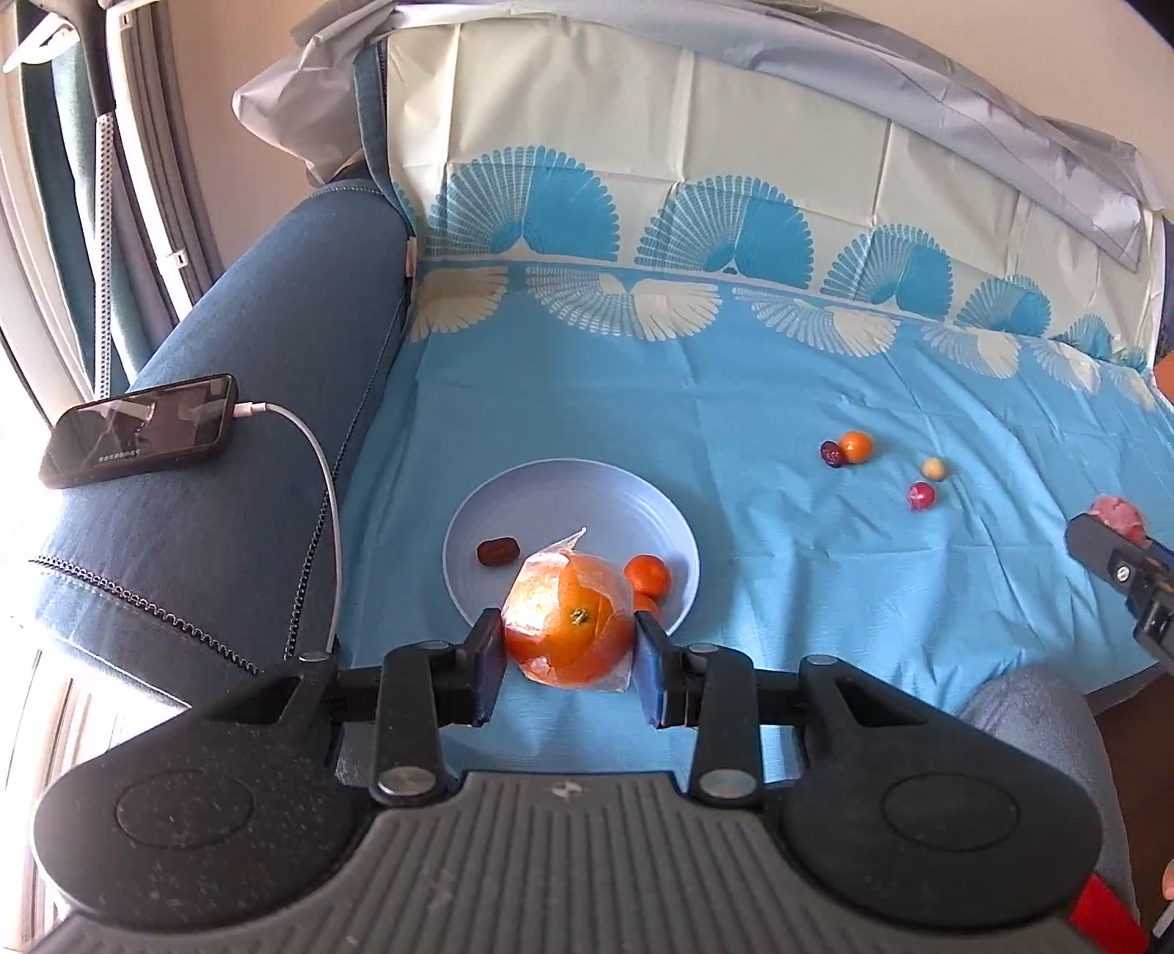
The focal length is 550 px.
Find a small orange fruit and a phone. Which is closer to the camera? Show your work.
Small orange fruit: at (650, 577), depth ≈ 40.4 cm
Phone: at (173, 425), depth ≈ 28.8 cm
Comparison: 28.8 < 40.4
Closer to the camera: phone
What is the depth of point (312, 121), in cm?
56.5
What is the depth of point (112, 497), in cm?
25.2
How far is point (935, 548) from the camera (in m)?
0.459
